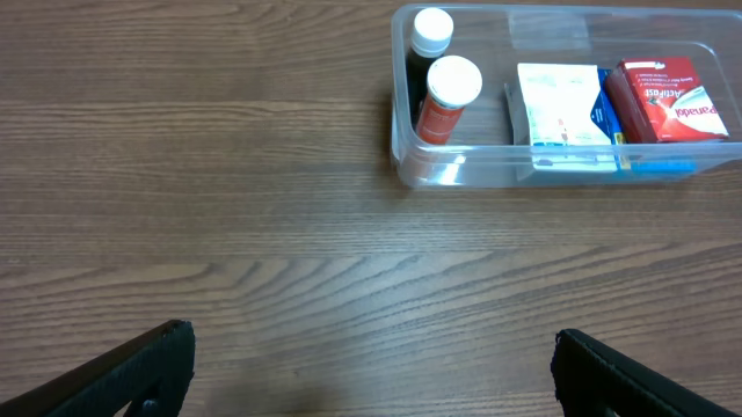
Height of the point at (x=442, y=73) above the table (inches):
5.4
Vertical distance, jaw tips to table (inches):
9.0
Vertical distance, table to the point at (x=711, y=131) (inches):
2.7
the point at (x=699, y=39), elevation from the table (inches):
3.2
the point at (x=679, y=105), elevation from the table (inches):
2.6
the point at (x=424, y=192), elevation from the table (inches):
0.0
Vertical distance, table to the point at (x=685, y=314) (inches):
0.0
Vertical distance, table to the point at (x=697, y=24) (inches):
3.7
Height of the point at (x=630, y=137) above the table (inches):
1.8
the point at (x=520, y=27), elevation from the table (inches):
3.2
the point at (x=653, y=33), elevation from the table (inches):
3.2
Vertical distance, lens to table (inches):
12.9
